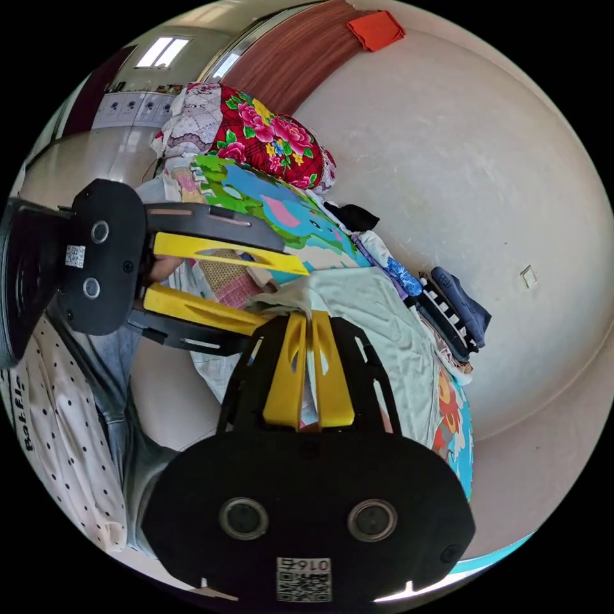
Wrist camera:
**Question:** camera to point x=314, y=162 distance pls
In inches, please.
**Answer:** Close to 38.1 inches.

**Question:** What's the range from the camera to point x=323, y=252 in inches?
**Answer:** Around 23.5 inches.

**Question:** Point x=397, y=228 closer than 30 inches to the lens? Reply YES or NO.
**Answer:** NO

**Question:** Give the depth of point x=366, y=245 relative to the camera. In inches, please.
**Answer:** Its depth is about 36.5 inches.

